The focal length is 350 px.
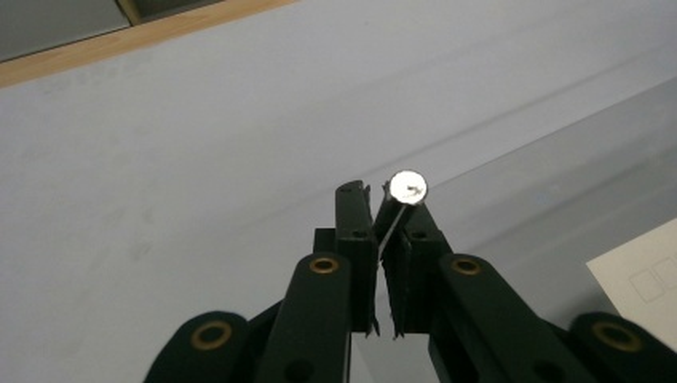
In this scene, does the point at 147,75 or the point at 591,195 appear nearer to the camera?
the point at 591,195

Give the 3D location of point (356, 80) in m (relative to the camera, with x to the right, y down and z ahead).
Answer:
(0.015, -0.085, 0.267)

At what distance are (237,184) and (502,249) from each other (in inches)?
6.49

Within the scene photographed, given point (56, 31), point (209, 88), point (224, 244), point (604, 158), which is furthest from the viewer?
point (56, 31)

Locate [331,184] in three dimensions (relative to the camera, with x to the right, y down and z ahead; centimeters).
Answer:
(-0.4, -0.4, 22.1)

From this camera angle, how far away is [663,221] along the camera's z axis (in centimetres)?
20.5

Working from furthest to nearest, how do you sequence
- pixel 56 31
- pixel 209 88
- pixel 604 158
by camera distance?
1. pixel 56 31
2. pixel 209 88
3. pixel 604 158

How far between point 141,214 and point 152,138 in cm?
6.0

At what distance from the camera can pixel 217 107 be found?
255mm

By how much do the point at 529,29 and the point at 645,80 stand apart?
96 millimetres

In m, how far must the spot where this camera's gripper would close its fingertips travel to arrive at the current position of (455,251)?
0.11

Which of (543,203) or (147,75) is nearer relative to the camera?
(543,203)

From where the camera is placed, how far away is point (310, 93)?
0.855ft

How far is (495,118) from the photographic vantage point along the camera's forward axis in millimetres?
247

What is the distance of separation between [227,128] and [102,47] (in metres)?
0.17

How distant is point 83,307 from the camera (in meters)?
0.18

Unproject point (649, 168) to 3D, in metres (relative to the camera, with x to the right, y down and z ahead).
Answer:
(0.204, -0.015, 0.224)

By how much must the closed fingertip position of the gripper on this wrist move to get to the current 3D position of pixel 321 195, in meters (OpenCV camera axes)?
(-0.020, -0.004, 0.104)

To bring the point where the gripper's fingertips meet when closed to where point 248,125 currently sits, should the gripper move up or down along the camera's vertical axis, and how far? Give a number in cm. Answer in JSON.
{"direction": "up", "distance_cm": 5.3}

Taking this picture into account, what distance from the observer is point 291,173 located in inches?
8.86

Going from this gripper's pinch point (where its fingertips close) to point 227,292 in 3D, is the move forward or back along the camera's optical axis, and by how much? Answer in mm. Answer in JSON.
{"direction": "forward", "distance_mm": 74}

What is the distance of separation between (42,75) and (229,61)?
15.1 cm

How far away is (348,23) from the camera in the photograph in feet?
1.00

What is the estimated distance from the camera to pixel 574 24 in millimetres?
300

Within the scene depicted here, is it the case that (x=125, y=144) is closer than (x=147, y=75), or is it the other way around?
(x=125, y=144)

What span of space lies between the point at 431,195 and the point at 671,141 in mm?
175

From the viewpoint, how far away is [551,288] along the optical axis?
186 millimetres
